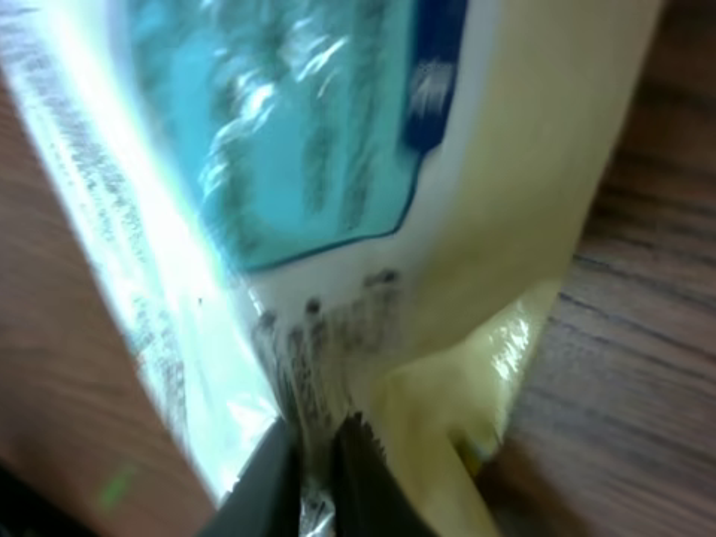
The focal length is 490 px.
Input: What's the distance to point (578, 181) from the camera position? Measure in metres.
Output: 0.087 m
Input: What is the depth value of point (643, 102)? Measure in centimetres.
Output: 7.8 cm
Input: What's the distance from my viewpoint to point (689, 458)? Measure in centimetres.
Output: 10.6 cm
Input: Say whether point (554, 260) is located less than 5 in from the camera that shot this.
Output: yes
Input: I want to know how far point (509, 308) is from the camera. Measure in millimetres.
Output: 105 mm
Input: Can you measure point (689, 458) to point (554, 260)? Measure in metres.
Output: 0.053 m
